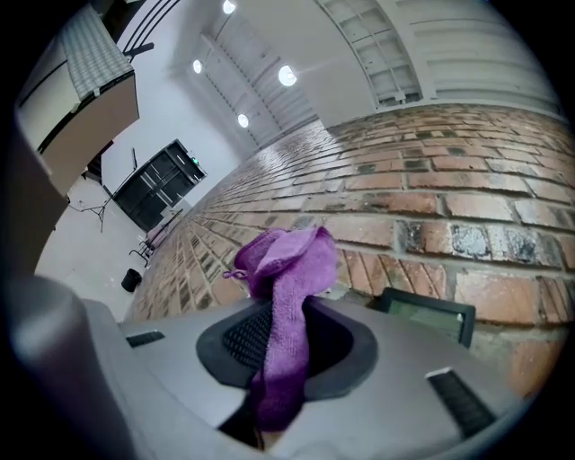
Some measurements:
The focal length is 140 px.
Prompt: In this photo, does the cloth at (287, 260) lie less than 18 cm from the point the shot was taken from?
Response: yes

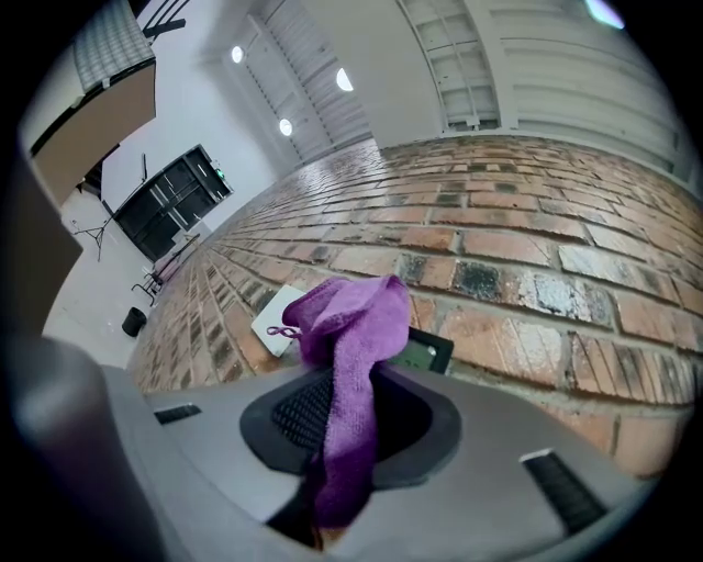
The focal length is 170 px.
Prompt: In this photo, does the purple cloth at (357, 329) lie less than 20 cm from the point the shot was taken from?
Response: yes

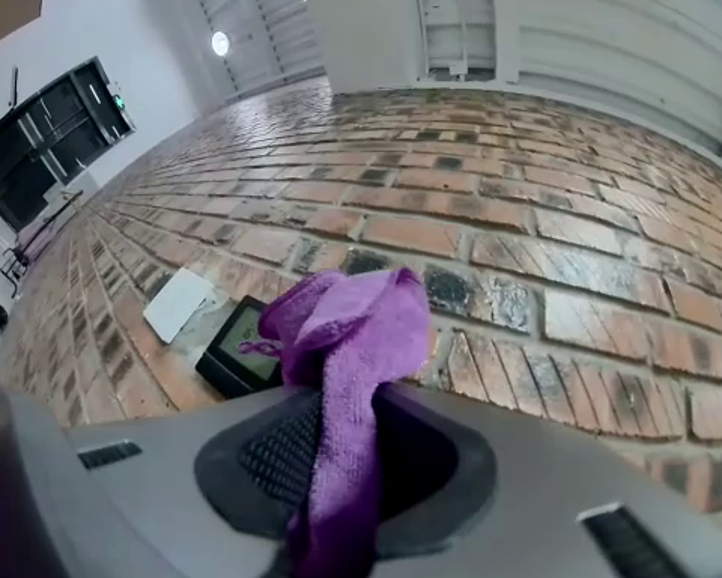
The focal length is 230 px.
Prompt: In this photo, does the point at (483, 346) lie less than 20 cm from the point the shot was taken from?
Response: yes

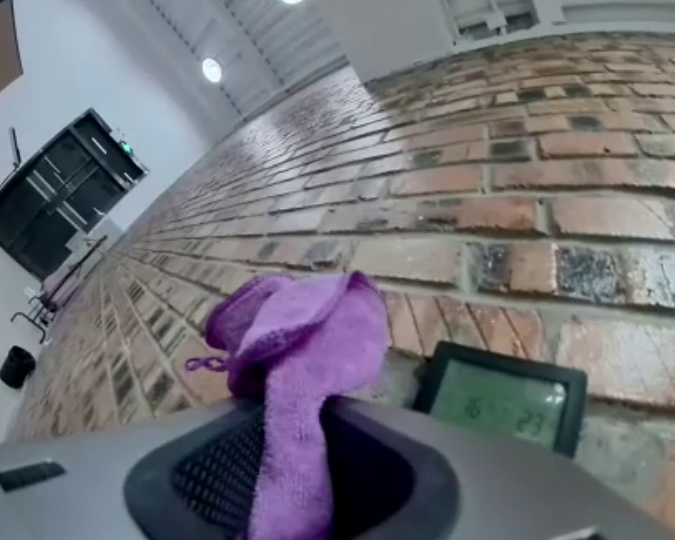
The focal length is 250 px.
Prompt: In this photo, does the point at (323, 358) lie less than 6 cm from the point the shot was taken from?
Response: no

